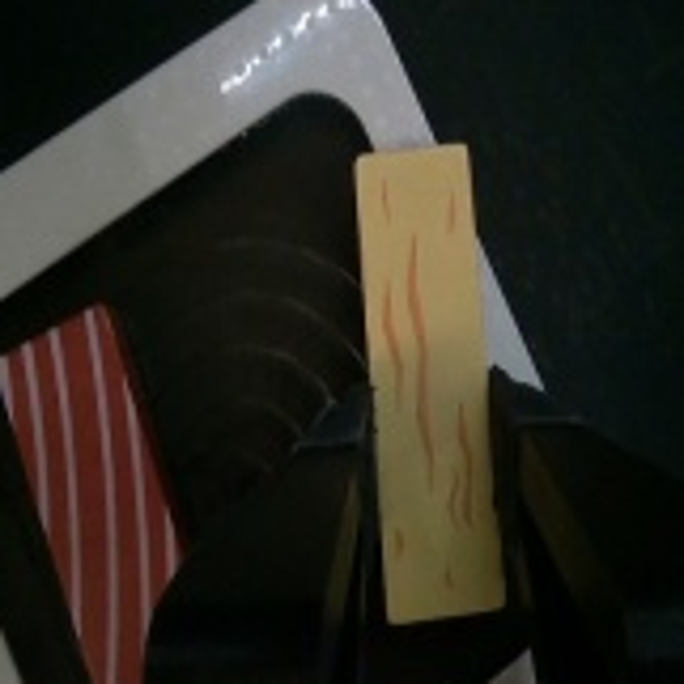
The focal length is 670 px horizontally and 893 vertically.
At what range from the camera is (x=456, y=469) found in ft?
0.438

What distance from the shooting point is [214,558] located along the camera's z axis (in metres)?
0.085

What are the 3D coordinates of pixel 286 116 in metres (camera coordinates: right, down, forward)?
(-0.014, -0.044, 0.177)

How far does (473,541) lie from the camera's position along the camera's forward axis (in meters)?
0.132

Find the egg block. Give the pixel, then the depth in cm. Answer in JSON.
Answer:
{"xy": [426, 367], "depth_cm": 13.6}

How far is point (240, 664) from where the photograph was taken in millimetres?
73

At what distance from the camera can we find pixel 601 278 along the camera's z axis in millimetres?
197

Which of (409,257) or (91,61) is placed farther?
(91,61)

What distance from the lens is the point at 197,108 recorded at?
17.6cm

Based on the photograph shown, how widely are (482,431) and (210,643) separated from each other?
75 millimetres

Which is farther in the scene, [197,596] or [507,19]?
[507,19]

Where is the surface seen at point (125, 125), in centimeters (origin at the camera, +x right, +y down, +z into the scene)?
(-5.5, -4.2, 17.5)

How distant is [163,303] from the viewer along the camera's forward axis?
0.568 ft

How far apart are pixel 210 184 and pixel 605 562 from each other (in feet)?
0.419

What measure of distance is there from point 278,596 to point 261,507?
0.062 feet

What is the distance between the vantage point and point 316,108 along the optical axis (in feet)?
0.579

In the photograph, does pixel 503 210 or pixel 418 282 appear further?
pixel 503 210

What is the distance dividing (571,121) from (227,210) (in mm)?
107
